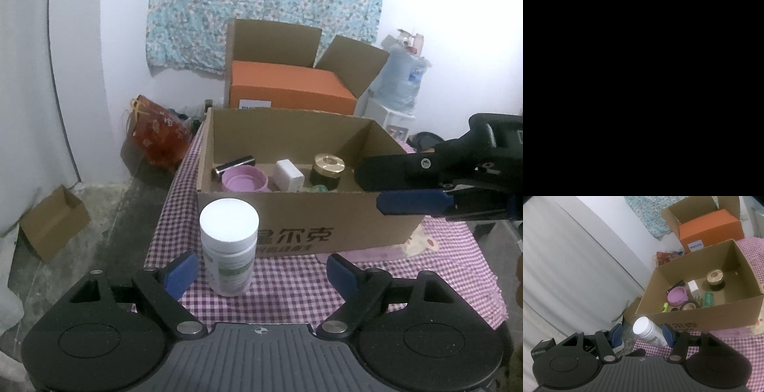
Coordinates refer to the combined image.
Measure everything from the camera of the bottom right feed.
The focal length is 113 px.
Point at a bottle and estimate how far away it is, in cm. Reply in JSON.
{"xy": [648, 333], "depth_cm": 26.1}
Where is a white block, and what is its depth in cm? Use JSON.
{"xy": [693, 286], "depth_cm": 31.3}
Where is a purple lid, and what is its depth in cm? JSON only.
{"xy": [677, 296], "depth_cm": 38.2}
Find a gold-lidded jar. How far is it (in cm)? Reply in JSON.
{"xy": [715, 277], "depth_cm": 27.2}
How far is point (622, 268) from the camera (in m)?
1.267
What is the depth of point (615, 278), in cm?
123.3
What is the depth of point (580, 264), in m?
0.970
